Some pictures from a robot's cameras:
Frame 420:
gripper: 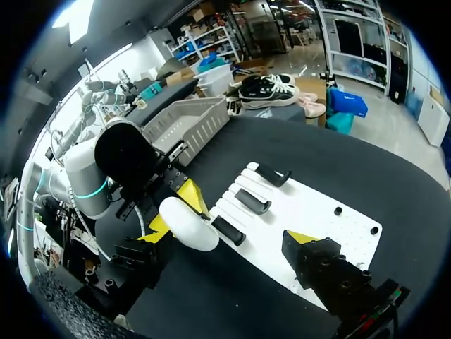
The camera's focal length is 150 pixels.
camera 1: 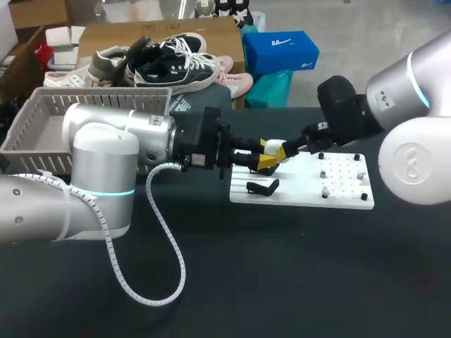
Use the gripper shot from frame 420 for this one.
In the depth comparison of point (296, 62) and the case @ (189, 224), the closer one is the case @ (189, 224).
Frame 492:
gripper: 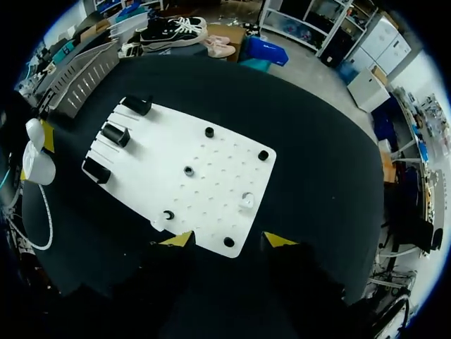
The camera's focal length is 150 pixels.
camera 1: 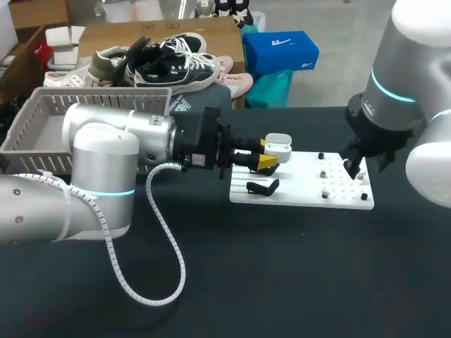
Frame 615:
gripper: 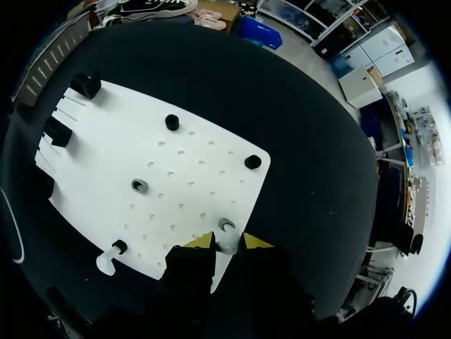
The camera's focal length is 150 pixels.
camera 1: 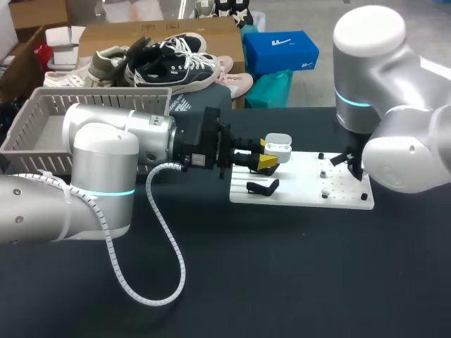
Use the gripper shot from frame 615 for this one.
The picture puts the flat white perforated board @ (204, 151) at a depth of 0.13 metres.
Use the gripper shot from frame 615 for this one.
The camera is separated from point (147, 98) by 0.12 metres.
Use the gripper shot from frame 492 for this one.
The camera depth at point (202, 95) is 0.23 metres.
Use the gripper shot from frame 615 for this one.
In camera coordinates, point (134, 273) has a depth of 0.10 metres.
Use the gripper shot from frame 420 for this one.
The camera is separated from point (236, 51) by 2.43 metres.
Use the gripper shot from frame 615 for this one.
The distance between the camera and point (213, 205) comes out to 0.13 metres.
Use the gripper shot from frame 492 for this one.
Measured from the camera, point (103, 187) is 0.17 metres away.
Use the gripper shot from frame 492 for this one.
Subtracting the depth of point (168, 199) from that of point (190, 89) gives 0.05 metres.
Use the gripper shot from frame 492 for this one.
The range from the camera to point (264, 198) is 0.20 metres.
